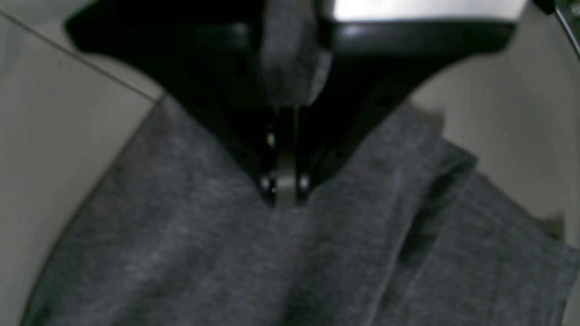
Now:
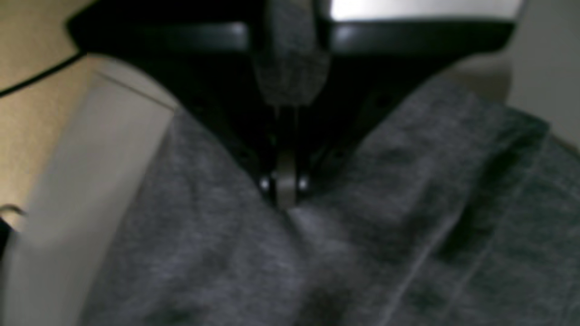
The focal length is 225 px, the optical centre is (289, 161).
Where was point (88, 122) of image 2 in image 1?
out of view
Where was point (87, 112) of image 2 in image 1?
out of view
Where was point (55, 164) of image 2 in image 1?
out of view
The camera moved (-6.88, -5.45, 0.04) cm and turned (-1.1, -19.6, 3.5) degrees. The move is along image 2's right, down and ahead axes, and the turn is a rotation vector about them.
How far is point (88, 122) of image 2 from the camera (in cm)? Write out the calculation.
Match in image 1: out of view, so can't triangulate
Depth ≈ 12.8 cm
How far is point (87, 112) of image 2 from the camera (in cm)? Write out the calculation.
Match in image 1: out of view, so can't triangulate
Depth ≈ 12.9 cm
